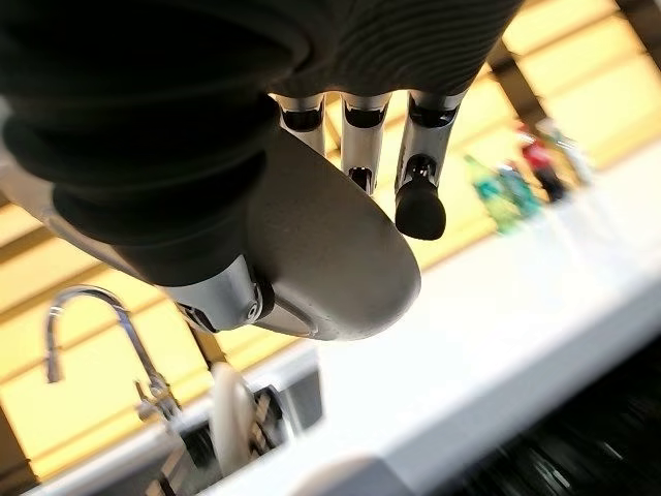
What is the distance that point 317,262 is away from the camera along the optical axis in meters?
0.108

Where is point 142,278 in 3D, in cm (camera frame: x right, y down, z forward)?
(-4.5, 0.4, 8.6)

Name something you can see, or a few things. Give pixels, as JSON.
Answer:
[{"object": "plate", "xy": [331, 259]}]

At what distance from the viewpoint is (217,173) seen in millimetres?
61

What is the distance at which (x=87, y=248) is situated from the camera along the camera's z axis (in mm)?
110

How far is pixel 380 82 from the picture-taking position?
0.319 feet

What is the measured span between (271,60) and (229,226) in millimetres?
33

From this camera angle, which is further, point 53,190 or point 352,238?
point 352,238

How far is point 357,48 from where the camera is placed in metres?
0.082

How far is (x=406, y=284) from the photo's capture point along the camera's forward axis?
125mm

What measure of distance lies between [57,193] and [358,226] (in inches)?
3.15

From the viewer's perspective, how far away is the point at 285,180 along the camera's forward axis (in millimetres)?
97

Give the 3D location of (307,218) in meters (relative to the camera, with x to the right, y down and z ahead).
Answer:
(-0.002, -0.014, 0.103)

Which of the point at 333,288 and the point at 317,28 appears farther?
the point at 333,288

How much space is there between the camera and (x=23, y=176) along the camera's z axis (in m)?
0.095

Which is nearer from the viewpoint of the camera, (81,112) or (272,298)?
(81,112)

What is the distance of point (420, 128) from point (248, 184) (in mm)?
99

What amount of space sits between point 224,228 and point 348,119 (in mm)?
112
